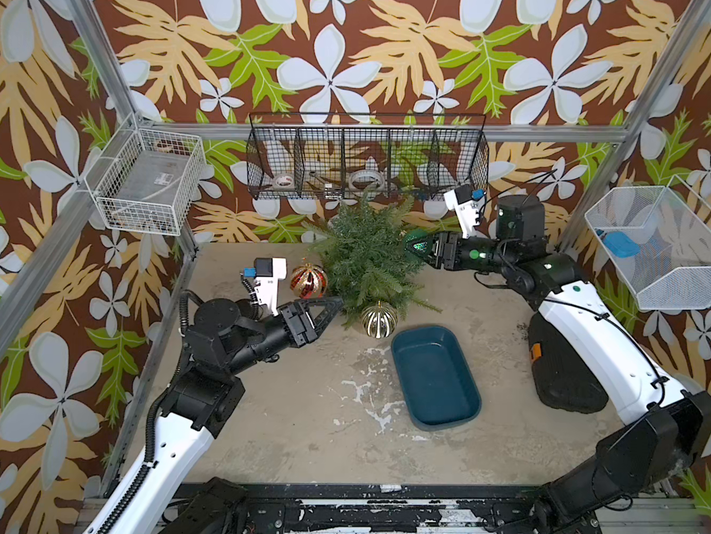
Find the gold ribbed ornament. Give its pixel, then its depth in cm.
(379, 321), 75.4 cm
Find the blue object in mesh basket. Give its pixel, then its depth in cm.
(622, 244), 87.7 cm
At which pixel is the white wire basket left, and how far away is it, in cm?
(143, 177), 87.6 cm
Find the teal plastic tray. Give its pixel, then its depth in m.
(440, 389), 0.921 m
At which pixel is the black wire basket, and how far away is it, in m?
(345, 155), 0.990 m
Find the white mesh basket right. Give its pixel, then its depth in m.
(672, 256), 0.831 m
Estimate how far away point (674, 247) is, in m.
0.83
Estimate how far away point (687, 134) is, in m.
0.81
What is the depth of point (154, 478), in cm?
43.9
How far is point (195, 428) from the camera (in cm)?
47.7
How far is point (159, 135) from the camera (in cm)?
92.6
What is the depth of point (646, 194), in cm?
91.0
